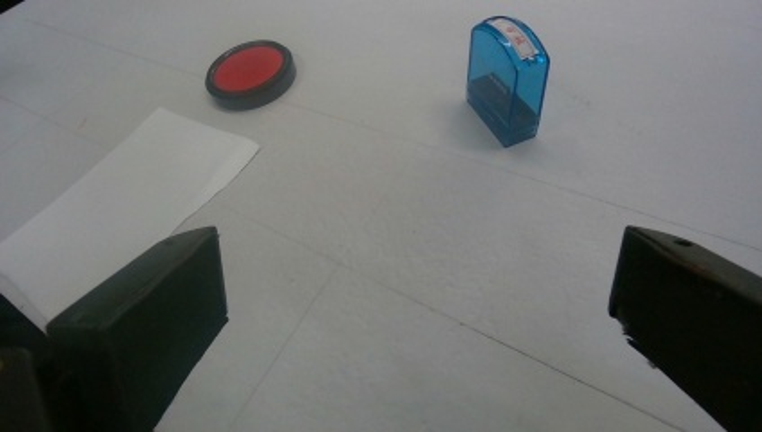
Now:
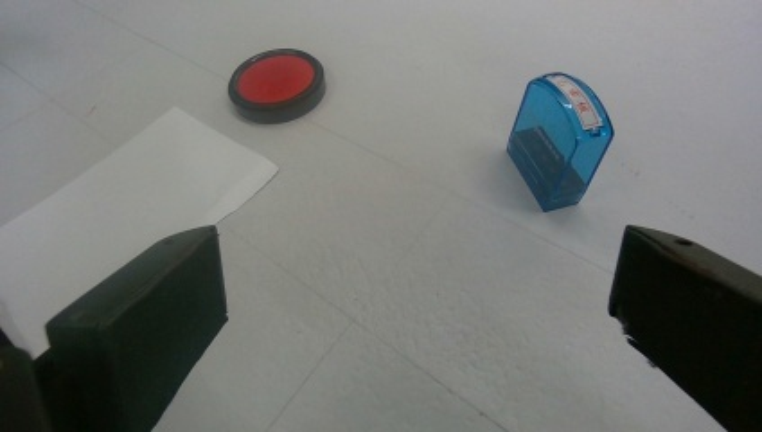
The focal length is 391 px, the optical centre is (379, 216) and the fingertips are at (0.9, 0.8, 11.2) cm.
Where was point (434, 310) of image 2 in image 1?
[411, 245]
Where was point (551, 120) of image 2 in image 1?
[495, 60]
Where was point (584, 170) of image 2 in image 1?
[531, 98]
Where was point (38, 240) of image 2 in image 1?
[47, 241]
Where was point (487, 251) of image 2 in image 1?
[456, 188]
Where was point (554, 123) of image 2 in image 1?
[497, 61]
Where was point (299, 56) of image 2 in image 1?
[268, 46]
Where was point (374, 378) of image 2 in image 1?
[363, 309]
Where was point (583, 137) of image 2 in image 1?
[522, 67]
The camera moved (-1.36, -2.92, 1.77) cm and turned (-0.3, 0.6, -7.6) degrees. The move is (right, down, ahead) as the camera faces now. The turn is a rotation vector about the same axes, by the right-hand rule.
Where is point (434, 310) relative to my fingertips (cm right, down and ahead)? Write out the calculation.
In image 1: (411, 245)
Lens distortion: small
With the camera's turn undone = (411, 245) rotated by (0.3, -0.6, 7.6) degrees = (403, 247)
Parallax in y = 247 − 310 = -63 px
Pixels from centre = 247 − 216 = 31 px
Depth = (focal length × move down − pixels from centre × move ahead) ÷ parallax = (391 × (-2.92) − 31 × 1.77) ÷ (-63) = (-1141.72 − 54.87) ÷ (-63) = -1196.59 ÷ (-63) = 19.0 cm
Right of the camera = (x − centre x) × depth ÷ focal length = (434 − 379) × 19.0 ÷ 391 = 2.7 cm
Down from the camera = (y − centre y) × depth ÷ focal length = (310 − 216) × 19.0 ÷ 391 = 4.6 cm
Offset = (right, down, depth) − fingertips = (2.7, 4.6, 19.0) − (0.9, 0.8, 11.2) = (1.8, 3.8, 7.8) cm
Would the fingertips close on that exact spot? no
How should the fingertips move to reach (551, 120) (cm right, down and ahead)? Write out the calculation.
In image 1: (495, 60)
Lens distortion: small
With the camera's turn undone = (495, 60) rotated by (0.3, -0.6, 7.6) degrees = (510, 75)
Parallax in y = 75 − 120 = -45 px
Pixels from centre = 75 − 216 = -141 px
Depth = (focal length × move down − pixels from centre × move ahead) ÷ parallax = (391 × (-2.92) − (-141) × 1.77) ÷ (-45) = (-1141.72 − (-249.57)) ÷ (-45) = -892.15 ÷ (-45) = 19.8 cm
Right of the camera = (x − centre x) × depth ÷ focal length = (551 − 379) × 19.8 ÷ 391 = 8.7 cm
Down from the camera = (y − centre y) × depth ÷ focal length = (120 − 216) × 19.8 ÷ 391 = -4.9 cm
Offset = (right, down, depth) − fingertips = (8.7, -4.9, 19.8) − (0.9, 0.8, 11.2) = (7.8, -5.7, 8.6) cm
Would the fingertips close on that exact spot? no
